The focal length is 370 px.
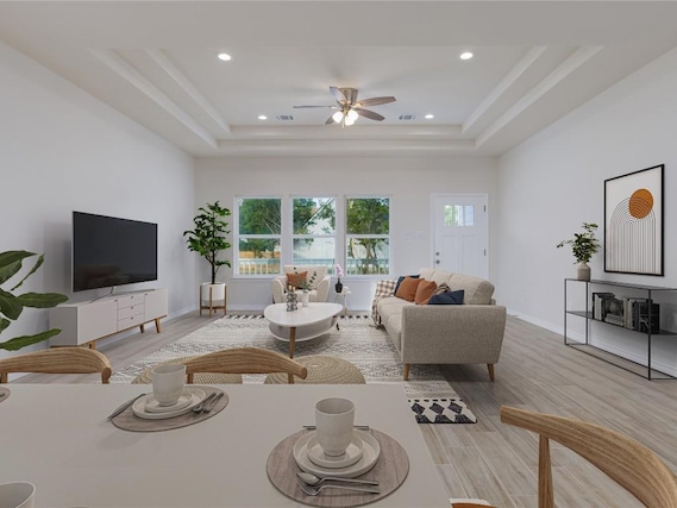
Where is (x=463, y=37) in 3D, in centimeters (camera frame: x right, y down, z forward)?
(103, -178, 298)

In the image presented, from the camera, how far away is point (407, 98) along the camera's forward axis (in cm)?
485

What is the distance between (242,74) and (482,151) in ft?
13.6

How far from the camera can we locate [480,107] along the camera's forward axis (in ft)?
16.6

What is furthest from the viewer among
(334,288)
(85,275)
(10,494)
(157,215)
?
(334,288)

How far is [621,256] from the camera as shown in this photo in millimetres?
3671

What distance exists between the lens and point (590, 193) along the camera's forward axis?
4145 mm

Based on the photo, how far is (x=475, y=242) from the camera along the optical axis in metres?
6.64

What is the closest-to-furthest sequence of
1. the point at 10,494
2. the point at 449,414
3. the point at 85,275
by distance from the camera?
the point at 10,494
the point at 449,414
the point at 85,275

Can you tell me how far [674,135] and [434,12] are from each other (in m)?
2.36

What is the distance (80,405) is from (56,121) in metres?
3.83

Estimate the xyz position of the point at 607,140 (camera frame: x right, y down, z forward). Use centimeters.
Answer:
(290, -122, 387)

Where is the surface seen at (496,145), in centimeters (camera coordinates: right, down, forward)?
(259, -177, 593)

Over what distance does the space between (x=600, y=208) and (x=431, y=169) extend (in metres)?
3.07

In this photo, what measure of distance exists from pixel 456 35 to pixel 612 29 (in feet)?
3.87

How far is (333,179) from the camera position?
670 centimetres

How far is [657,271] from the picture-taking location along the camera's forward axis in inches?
128

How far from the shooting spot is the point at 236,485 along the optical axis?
2.03ft

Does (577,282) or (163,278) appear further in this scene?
(163,278)

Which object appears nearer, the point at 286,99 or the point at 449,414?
the point at 449,414

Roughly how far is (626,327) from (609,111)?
7.49 feet

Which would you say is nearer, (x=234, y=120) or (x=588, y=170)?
(x=588, y=170)

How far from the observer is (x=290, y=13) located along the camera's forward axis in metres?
2.68
